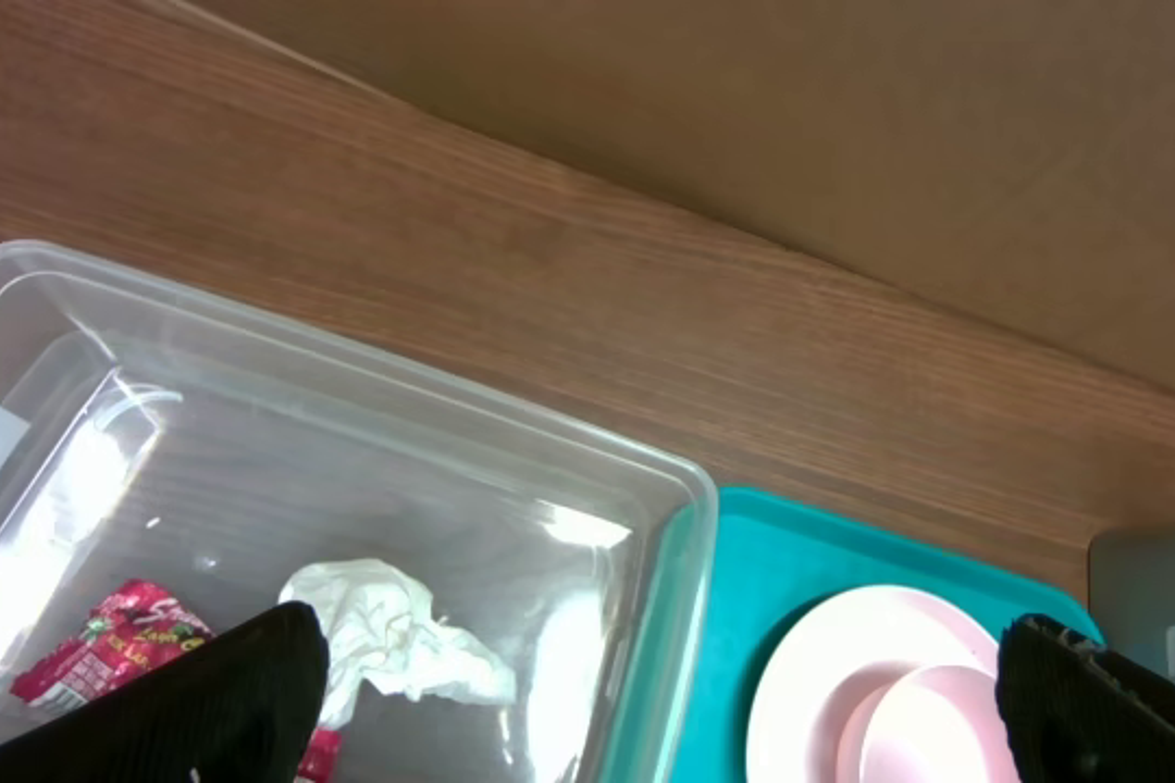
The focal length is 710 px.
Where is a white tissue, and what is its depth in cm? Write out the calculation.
Pixel: (394, 649)
Edges: (386, 565), (405, 694)
Apparent span = √((405 - 386)² + (694 - 565)²) = 130 px
True span ≈ 5.8 cm
Depth = focal length · true span / apparent span = 710 · 5.8 / 130 = 31.7 cm
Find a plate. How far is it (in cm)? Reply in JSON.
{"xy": [884, 631], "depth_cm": 41.5}
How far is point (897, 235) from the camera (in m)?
0.470
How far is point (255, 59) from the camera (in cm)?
45.3
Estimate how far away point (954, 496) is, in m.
0.475
